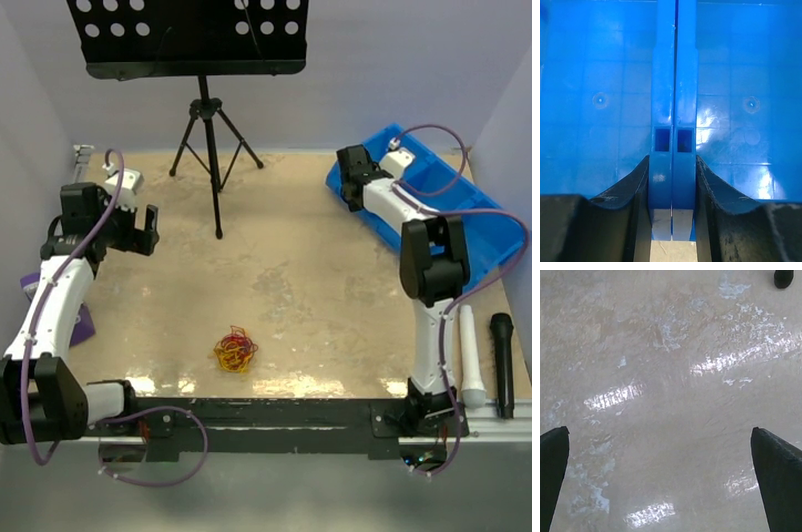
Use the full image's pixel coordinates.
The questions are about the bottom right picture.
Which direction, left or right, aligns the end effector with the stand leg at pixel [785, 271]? right
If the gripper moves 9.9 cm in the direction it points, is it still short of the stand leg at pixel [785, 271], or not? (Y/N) Y
